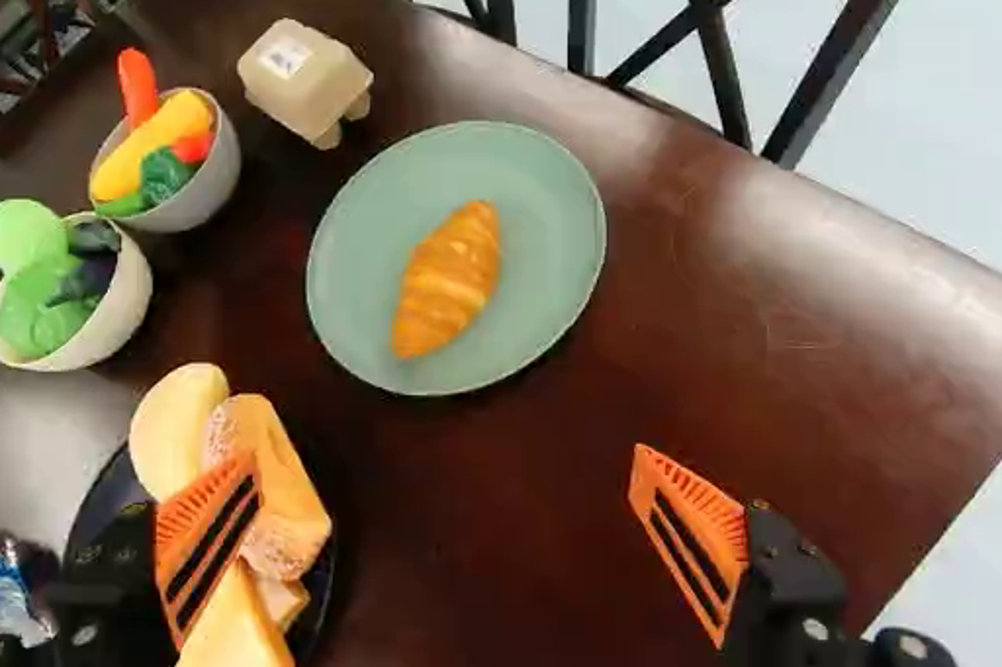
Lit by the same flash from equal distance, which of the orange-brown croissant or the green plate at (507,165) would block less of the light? the orange-brown croissant
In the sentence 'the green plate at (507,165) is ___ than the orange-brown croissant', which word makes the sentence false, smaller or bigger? smaller
